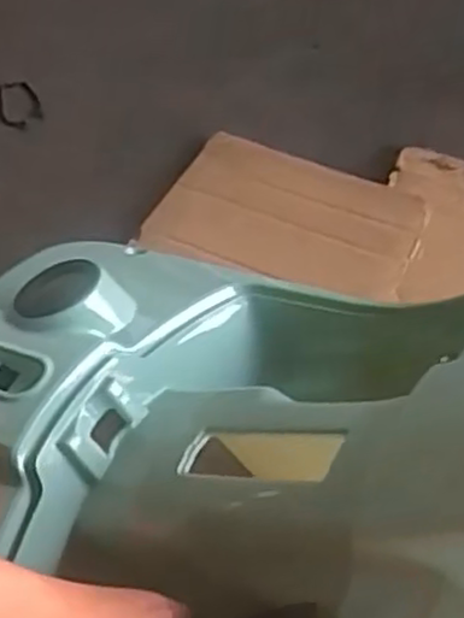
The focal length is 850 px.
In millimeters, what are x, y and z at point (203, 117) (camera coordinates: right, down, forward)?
(-30, -203, 900)

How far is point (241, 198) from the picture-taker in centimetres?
79.1

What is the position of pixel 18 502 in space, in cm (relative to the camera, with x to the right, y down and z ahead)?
(-12.7, 11.6, 50.5)

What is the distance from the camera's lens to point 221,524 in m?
0.444

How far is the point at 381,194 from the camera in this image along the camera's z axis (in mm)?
793

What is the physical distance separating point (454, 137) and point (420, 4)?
0.197 meters

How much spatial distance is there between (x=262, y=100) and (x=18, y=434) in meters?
0.532

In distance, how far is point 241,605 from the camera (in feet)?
1.396

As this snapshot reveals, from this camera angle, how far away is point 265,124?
90.2 cm

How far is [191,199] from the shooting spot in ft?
2.619

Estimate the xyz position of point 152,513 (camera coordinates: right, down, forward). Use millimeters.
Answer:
(-45, 116, 480)

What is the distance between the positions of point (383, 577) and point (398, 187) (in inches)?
20.76

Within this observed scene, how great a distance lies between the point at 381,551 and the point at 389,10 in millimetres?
786

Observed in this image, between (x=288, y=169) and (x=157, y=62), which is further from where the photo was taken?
(x=157, y=62)

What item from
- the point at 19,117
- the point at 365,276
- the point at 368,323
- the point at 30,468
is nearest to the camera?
the point at 30,468

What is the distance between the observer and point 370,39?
0.961 m

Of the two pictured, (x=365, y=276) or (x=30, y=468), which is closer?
(x=30, y=468)

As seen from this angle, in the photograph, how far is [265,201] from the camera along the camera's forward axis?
2.579ft

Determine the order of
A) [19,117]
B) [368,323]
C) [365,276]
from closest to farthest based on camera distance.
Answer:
[368,323], [365,276], [19,117]

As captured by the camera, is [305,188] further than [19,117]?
No

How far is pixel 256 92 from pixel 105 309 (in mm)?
425

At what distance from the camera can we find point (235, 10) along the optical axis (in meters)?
0.984

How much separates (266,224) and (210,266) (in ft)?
0.416
